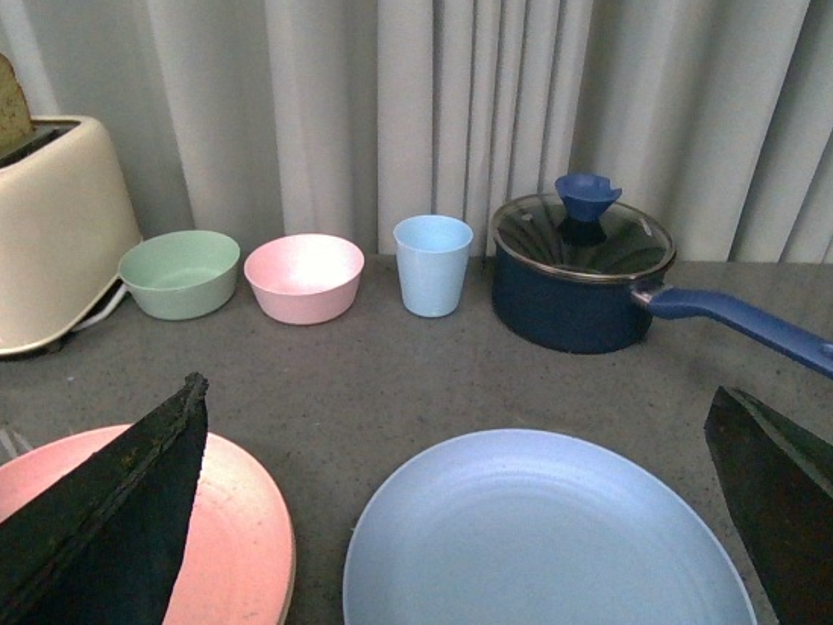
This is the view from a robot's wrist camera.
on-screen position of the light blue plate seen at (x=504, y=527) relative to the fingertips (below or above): Below.
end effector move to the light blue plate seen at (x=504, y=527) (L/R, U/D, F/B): 5.8 centimeters to the right, 27.2 centimeters down, 17.9 centimeters forward.
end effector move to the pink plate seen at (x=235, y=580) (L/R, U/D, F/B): 10.6 centimeters to the left, 26.4 centimeters down, 13.6 centimeters forward.
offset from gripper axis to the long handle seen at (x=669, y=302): 21.1 centimeters to the right, 20.3 centimeters down.
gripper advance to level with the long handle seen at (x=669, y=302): 34.0 centimeters.
